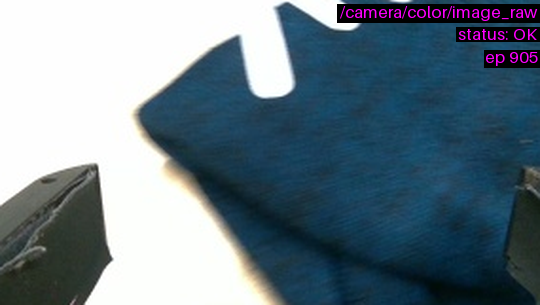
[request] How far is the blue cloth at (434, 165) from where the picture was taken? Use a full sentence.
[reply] Relative to the camera, the blue cloth at (434, 165) sits at a depth of 13.9 centimetres.
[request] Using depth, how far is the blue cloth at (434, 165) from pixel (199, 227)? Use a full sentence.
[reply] The estimated distance from pixel (199, 227) to the blue cloth at (434, 165) is 8.4 centimetres.
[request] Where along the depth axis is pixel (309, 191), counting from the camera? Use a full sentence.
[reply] The depth at pixel (309, 191) is 13.1 centimetres.
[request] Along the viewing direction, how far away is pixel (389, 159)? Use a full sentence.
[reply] In camera coordinates, pixel (389, 159) has a depth of 13.9 centimetres.
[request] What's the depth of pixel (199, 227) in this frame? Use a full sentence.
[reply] Pixel (199, 227) lies at roughly 14.5 centimetres from the camera.
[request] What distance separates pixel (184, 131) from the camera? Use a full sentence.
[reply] The z-distance from the camera to pixel (184, 131) is 15.2 centimetres.
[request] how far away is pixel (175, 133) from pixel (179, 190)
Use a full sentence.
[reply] Pixel (175, 133) lies at a distance from pixel (179, 190) of about 2.1 centimetres.
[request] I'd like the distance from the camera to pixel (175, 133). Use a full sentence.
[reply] In this image, the depth of pixel (175, 133) is roughly 15.2 centimetres.
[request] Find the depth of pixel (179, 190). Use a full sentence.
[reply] The camera sees pixel (179, 190) at a depth of 15.2 centimetres.
